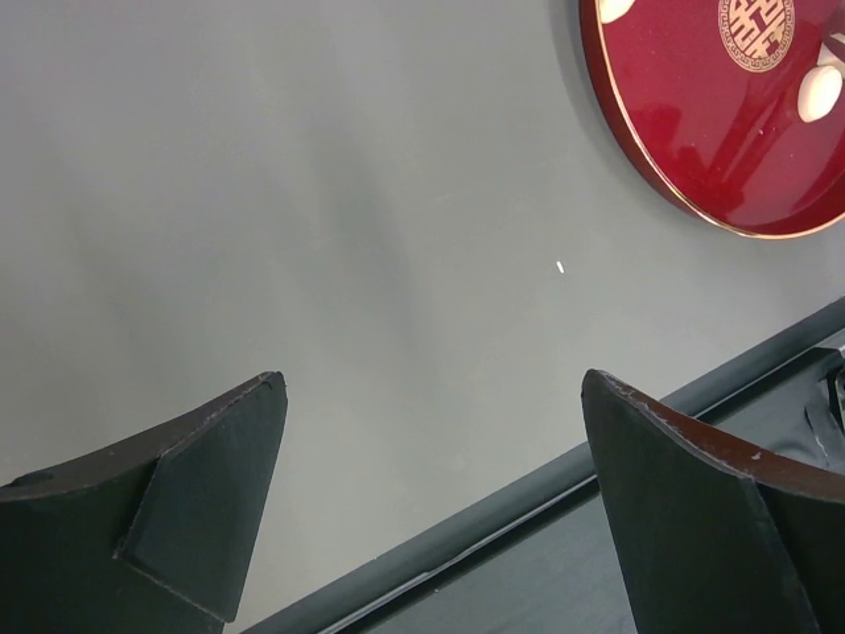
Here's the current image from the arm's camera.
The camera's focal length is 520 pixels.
Prompt: How far forward along the gripper's pointing direction does the red plate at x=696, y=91 sit relative to the gripper's fingertips, in cm? Tell me briefly.
Response: Estimated 25.7 centimetres.

Prompt: left or right for the red plate
Answer in a sentence.
Response: For the red plate, it's right.

